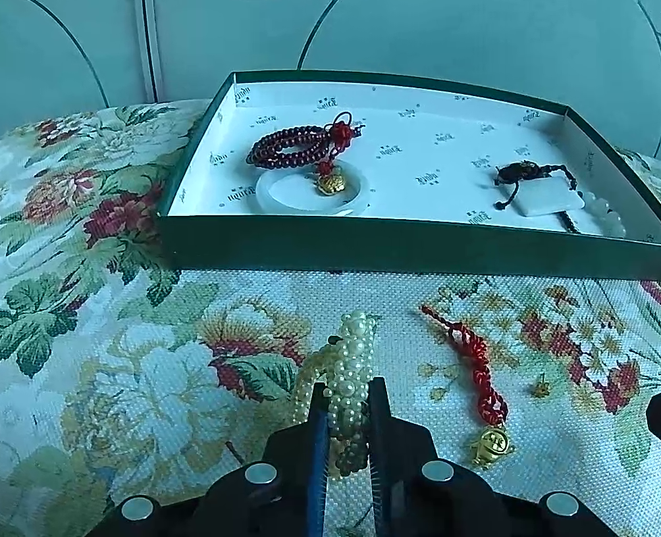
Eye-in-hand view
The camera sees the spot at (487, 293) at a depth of 20.4 centimeters.
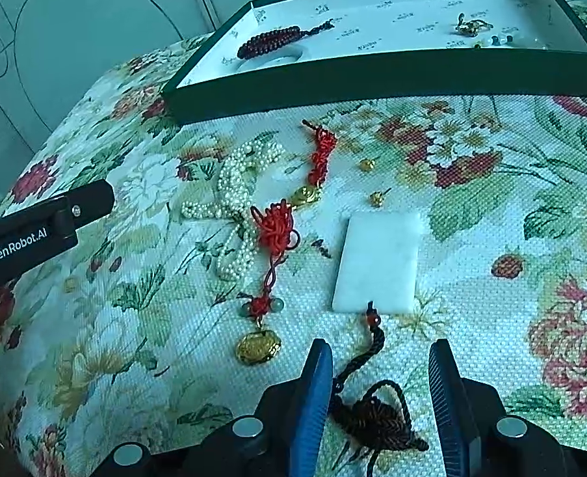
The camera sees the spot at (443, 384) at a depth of 8.8 centimeters.
